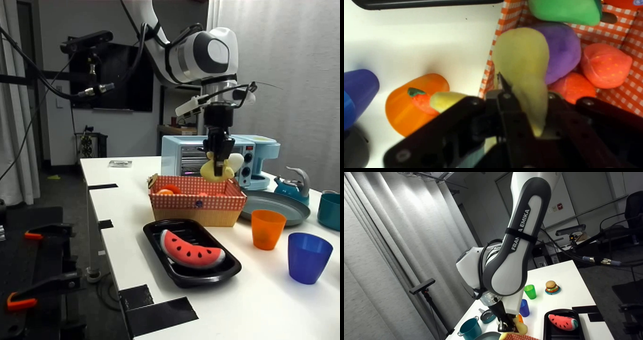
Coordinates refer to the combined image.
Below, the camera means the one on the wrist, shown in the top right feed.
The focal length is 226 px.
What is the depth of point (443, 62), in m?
0.347
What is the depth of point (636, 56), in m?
0.259
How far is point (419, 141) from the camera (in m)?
0.091
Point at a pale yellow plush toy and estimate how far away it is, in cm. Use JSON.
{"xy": [521, 53], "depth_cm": 14.6}
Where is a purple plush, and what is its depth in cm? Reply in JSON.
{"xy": [564, 51], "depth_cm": 23.9}
